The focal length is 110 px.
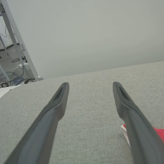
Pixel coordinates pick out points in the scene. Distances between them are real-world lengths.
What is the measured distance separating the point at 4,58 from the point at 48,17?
2.074 metres

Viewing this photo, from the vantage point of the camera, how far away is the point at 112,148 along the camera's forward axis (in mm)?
196

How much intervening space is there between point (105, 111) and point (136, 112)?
19.6 centimetres

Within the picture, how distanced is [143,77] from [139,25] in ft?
1.121

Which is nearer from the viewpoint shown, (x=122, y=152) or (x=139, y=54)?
(x=122, y=152)

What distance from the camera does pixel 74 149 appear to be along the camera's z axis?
20.7 cm

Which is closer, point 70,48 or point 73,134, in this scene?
point 73,134

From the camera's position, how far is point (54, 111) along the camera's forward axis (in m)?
0.076

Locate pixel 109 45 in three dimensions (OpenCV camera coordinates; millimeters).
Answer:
(150, -201, 600)

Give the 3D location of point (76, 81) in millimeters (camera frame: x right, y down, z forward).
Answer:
(-20, -1, 391)

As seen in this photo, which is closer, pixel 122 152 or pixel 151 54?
pixel 122 152

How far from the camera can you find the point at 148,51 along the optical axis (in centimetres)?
60.3

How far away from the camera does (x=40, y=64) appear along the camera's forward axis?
0.696m

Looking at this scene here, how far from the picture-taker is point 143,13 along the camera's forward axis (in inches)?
19.54

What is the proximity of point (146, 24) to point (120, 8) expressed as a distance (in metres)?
0.153

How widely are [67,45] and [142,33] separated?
1.317 feet

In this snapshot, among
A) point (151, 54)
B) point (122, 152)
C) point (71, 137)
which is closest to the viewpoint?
point (122, 152)

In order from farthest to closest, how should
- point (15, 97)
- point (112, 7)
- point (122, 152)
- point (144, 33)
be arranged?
point (144, 33) → point (112, 7) → point (15, 97) → point (122, 152)

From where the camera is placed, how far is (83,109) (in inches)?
10.86

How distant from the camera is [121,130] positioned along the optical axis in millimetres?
216

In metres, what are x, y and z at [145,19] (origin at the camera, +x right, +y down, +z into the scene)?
(0.311, -0.308, 0.510)

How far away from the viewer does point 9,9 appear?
519 mm

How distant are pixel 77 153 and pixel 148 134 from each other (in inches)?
7.08
